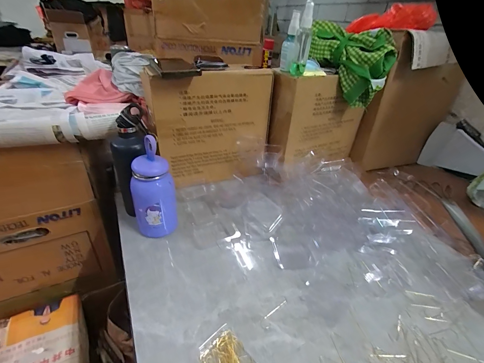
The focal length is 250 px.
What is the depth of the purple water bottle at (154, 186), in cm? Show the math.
Opposite edges: (145, 136), (164, 236)
True span: about 18.6 cm
Apparent span = sqrt((164 - 145)^2 + (236 - 136)^2) = 102 px
Distance from the camera = focal length * true span / apparent span = 250 * 18.6 / 102 = 45.6 cm
